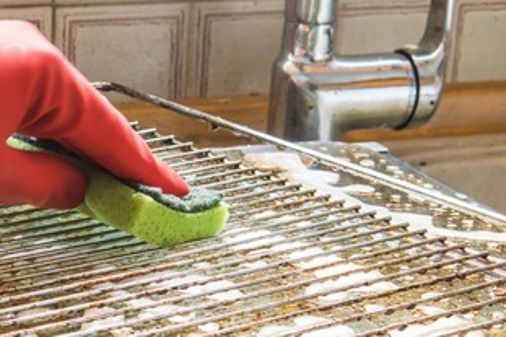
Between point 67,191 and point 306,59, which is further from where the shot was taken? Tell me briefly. The more distant is point 306,59.
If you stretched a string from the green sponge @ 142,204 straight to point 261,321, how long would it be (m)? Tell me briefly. Around 0.102 metres, point to point.
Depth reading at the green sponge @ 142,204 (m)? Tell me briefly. 0.918 metres, roughly.
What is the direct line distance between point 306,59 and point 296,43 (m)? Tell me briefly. My estimate is 0.011 metres.
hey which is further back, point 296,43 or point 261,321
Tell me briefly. Point 296,43, by depth.
